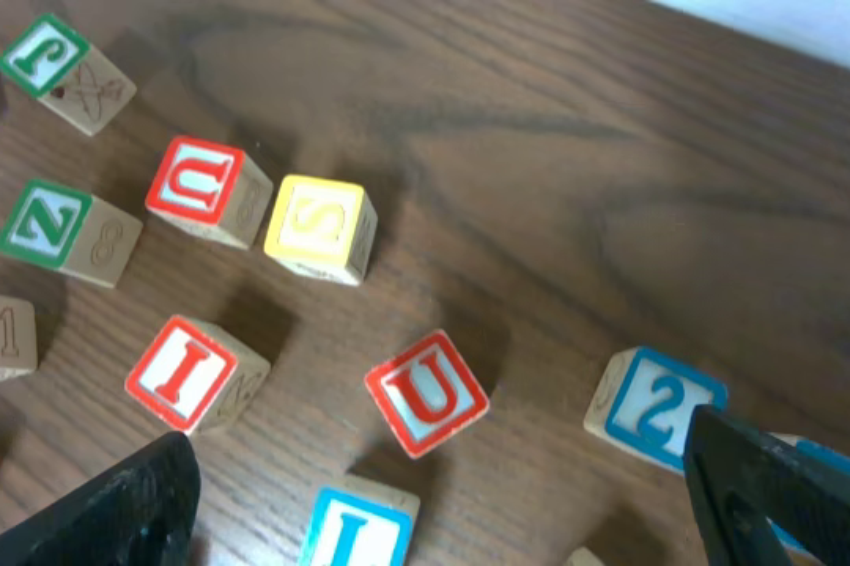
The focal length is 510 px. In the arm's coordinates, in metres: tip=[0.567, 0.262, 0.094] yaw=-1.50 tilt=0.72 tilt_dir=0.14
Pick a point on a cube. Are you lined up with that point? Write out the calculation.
Cube: pixel (428, 395)
Going straight down, the gripper lands at: (442, 451)
Error right in the image ≈ -0.004 m
Error up in the image ≈ 0.018 m
Image right, in the arm's axes = (cos(yaw), sin(yaw)) = (cos(-1.50), sin(-1.50)) = (0.071, -0.997)
Image up, in the arm's axes = (-sin(yaw), cos(yaw)) = (0.997, 0.071)
Move = error right × image right + error up × image up = -0.004 × (0.071, -0.997) + 0.018 × (0.997, 0.071) = (0.018, 0.005) m
New position = tip + move = (0.567, 0.262) + (0.018, 0.005) = (0.585, 0.267) m
Distance to move = √(0.018² + 0.005²) = 0.019 m
Lined up (within 0.02 m)? 0.019 < 0.02, so yes
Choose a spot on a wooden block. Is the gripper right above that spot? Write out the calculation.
Wooden block: pixel (73, 235)
Going straight down, the gripper lands at: (442, 451)
Error right in the image ≈ -0.133 m
Error up in the image ≈ 0.074 m
Image right, in the arm's axes = (cos(yaw), sin(yaw)) = (cos(-1.50), sin(-1.50)) = (0.071, -0.997)
Image up, in the arm's axes = (-sin(yaw), cos(yaw)) = (0.997, 0.071)
Move = error right × image right + error up × image up = -0.133 × (0.071, -0.997) + 0.074 × (0.997, 0.071) = (0.064, 0.138) m
New position = tip + move = (0.567, 0.262) + (0.064, 0.138) = (0.631, 0.400) m
Distance to move = √(0.064² + 0.138²) = 0.152 m
Lined up (within 0.02 m)? 0.152 ≥ 0.02, so no
